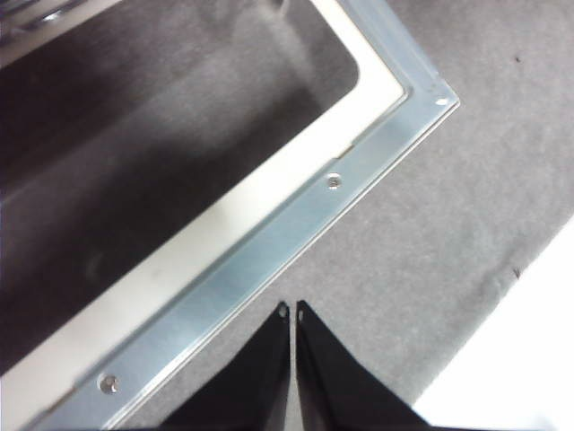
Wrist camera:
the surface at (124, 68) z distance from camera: 210 millimeters
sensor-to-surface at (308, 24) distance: 251 millimeters
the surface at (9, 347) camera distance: 185 millimeters
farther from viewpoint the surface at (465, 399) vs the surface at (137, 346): the surface at (465, 399)
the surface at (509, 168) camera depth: 307 millimeters
